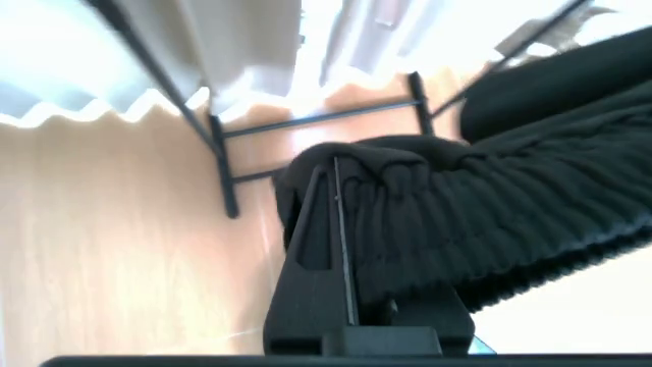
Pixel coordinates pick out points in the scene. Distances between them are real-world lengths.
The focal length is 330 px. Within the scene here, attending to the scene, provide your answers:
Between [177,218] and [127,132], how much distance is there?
35.3 cm

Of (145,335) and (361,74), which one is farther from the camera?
(361,74)

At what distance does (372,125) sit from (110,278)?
1023mm

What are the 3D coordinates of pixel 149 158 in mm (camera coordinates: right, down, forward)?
(-594, -88, 1143)

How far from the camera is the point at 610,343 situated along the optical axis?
47.80 inches

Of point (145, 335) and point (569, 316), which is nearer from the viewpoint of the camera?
point (145, 335)

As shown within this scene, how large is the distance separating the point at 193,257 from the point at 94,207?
1.201ft

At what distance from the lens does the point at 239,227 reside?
1135mm

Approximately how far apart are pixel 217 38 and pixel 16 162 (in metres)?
0.876

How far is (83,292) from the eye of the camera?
41.33 inches

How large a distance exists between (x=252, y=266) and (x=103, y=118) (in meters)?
0.725

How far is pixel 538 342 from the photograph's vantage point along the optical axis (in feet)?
3.900

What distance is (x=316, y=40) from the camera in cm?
96.4

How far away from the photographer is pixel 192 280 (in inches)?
42.94

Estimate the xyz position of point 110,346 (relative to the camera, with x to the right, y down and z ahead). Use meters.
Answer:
(-0.660, 0.505, 1.032)

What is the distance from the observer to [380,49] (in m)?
1.053

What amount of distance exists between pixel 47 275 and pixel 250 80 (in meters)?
0.894

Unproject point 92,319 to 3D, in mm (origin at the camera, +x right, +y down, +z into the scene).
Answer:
(-721, 425, 1039)

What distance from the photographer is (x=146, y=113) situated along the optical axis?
1.168 metres

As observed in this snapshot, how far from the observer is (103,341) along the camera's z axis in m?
1.032
